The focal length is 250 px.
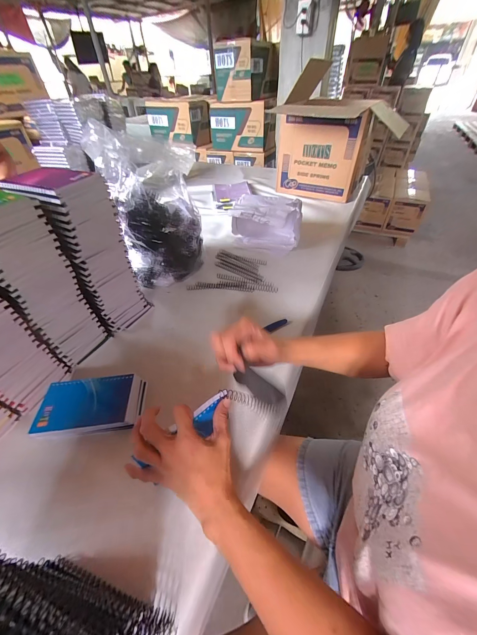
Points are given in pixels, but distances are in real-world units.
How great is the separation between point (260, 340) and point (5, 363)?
0.368 metres

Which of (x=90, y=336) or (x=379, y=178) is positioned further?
(x=379, y=178)

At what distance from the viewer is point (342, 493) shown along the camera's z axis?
435 millimetres

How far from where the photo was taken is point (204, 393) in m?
0.428

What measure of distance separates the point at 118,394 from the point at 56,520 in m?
0.157

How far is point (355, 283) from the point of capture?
177.9cm

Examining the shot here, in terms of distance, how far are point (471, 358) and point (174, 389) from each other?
1.279 ft

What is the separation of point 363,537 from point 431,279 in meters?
2.036

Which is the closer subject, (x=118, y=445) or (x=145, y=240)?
(x=118, y=445)

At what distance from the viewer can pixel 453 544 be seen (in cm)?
15.7

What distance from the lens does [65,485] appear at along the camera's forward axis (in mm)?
338

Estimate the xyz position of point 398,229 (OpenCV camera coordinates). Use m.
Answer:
(1.324, -0.726, 2.096)

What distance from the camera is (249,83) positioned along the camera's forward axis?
1524 mm

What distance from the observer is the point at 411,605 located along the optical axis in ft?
0.532

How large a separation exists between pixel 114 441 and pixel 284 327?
355mm

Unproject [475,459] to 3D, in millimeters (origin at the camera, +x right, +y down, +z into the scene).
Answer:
(162, 98, 174)

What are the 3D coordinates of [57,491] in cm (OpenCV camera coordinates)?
(-23.8, 22.9, 33.4)

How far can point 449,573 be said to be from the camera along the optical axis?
0.151 meters

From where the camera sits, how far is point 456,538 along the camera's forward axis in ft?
0.518

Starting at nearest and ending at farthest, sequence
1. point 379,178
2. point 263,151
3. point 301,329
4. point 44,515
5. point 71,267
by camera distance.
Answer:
point 44,515 → point 71,267 → point 301,329 → point 263,151 → point 379,178

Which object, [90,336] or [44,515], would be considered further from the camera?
[90,336]

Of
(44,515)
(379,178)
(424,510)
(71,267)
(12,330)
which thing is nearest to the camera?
(424,510)

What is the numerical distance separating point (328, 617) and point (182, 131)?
242.7 cm
